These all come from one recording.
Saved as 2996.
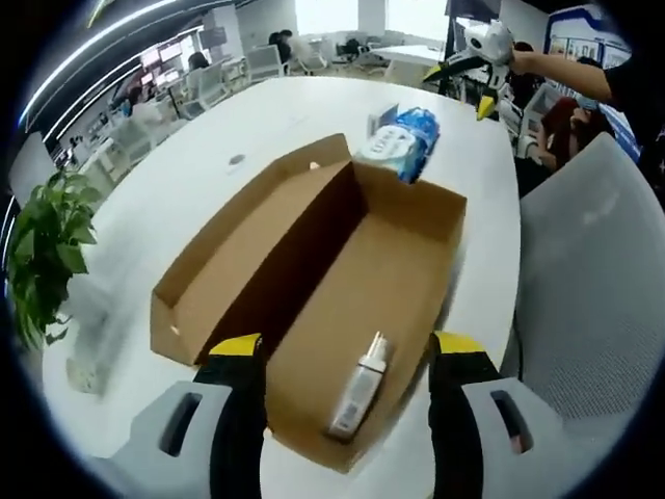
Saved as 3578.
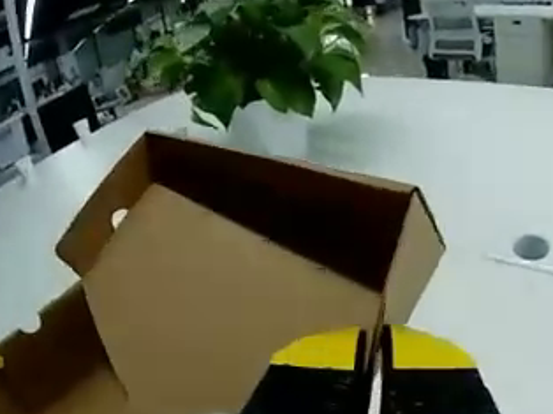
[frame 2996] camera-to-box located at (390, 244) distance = 29.4 cm
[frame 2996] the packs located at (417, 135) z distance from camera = 35.8 cm
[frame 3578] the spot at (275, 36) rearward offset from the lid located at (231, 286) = 30.7 cm
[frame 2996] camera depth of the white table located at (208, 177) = 42.0 cm
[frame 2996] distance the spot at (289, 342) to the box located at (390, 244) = 17.9 cm
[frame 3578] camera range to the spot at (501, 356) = 23.5 cm
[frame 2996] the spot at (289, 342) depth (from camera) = 22.8 cm
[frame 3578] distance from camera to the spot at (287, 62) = 52.5 cm
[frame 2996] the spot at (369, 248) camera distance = 29.2 cm
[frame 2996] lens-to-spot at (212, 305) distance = 18.1 cm
